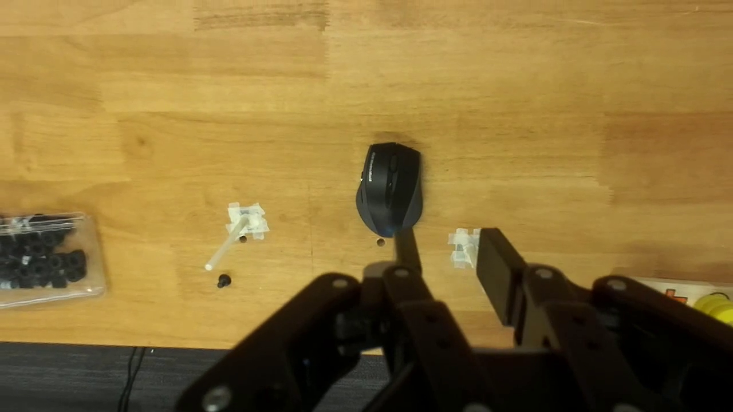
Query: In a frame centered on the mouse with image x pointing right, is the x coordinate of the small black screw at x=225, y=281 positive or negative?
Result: negative
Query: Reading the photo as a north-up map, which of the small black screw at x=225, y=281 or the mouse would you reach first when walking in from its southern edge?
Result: the small black screw
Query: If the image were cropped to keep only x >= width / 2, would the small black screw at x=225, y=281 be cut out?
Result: yes
